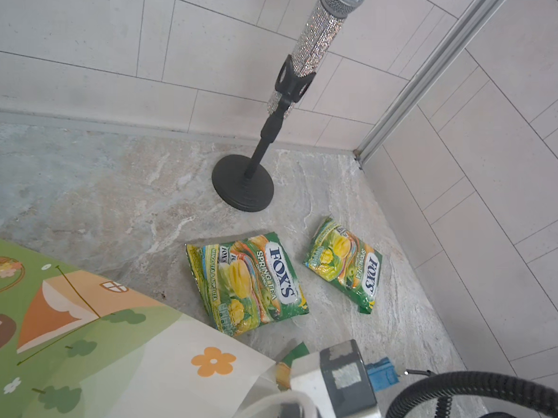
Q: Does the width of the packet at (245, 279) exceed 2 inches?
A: Yes
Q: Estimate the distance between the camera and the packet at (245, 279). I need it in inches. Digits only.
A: 17.5
